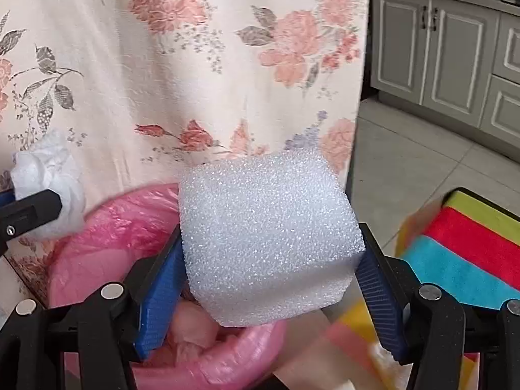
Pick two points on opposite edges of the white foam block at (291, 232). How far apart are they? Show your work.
Actual span ≈ 6.3 cm
Endpoints: (183, 252), (357, 221)
Span in the image = √((357 − 183)² + (252 − 221)²) = 177 px
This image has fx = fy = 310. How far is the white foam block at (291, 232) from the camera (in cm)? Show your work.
Depth = focal length × actual span ÷ span in the image = 310 × 6.3 ÷ 177 = 11.0 cm
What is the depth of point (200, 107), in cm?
33.1
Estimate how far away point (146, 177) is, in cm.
36.7
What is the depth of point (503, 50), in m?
1.130
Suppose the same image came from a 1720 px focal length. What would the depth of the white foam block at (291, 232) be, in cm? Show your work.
Depth = focal length × actual span ÷ span in the image = 1720 × 6.3 ÷ 177 = 61.2 cm
